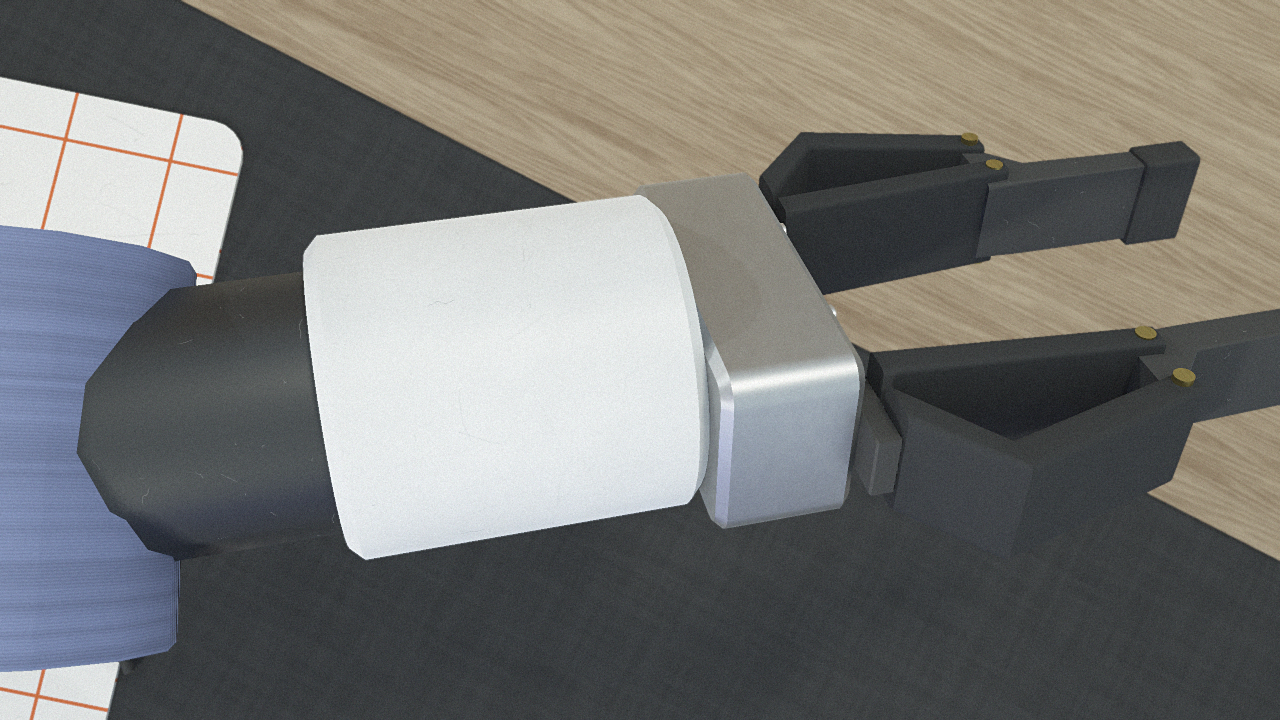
The real-world distance between the surface at (239, 382) and the surface at (800, 458) is approximately 5 inches.
The real-world distance between the surface at (458, 206) and the surface at (720, 262) is approximately 10 inches.
The real-world distance between the surface at (901, 242) and the surface at (136, 335) is approximately 8 inches.
Judging by eye, the surface at (239, 382) is 10 inches from the camera.
The nearer to the camera, of the surface at (458, 206) and the surface at (364, 346), is the surface at (364, 346).
The distance from the camera to the surface at (901, 242) minus the distance to the surface at (720, 262) comes out to 2 inches.
The surface at (800, 458) sits 10 inches from the camera.
The distance from the camera to the surface at (136, 335) is 10 inches.
